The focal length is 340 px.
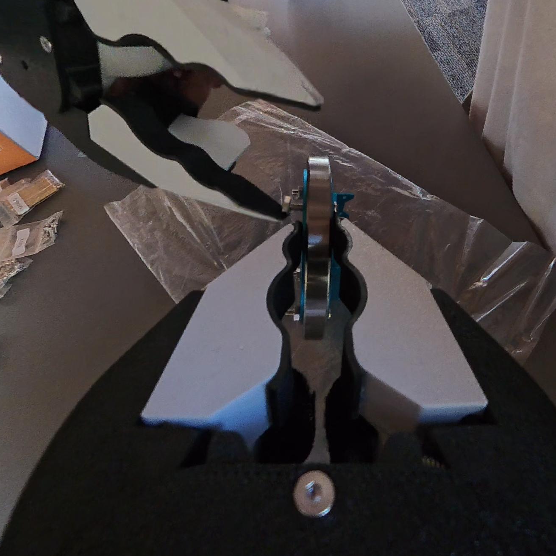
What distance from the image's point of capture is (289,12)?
0.369 metres

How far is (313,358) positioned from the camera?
0.202 m

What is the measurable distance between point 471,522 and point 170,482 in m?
0.043

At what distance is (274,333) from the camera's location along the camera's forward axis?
0.083 metres

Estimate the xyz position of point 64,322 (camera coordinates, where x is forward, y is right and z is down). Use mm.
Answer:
(274, -150, 30)

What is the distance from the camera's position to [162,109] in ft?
0.568

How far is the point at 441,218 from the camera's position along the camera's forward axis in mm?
210

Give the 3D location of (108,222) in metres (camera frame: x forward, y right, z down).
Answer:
(0.307, -0.138, -0.049)

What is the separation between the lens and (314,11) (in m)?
0.357

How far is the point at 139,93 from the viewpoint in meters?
0.171

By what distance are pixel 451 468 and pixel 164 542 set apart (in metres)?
0.044

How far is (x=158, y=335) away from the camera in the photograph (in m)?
0.086

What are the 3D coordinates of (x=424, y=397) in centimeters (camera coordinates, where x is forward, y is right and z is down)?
(6.5, 3.0, 2.3)

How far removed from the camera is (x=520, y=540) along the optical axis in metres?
0.044
